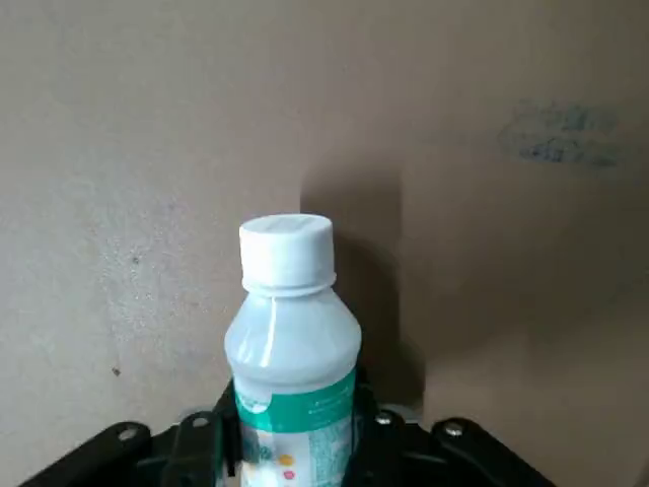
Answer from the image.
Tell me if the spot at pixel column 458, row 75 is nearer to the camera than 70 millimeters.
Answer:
No
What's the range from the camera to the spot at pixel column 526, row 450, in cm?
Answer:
16.1
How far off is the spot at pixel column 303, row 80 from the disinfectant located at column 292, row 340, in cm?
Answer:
8.5
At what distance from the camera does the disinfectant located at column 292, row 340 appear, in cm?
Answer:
11.3
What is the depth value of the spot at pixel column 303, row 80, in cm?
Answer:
13.2
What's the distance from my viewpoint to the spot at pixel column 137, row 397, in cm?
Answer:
17.9
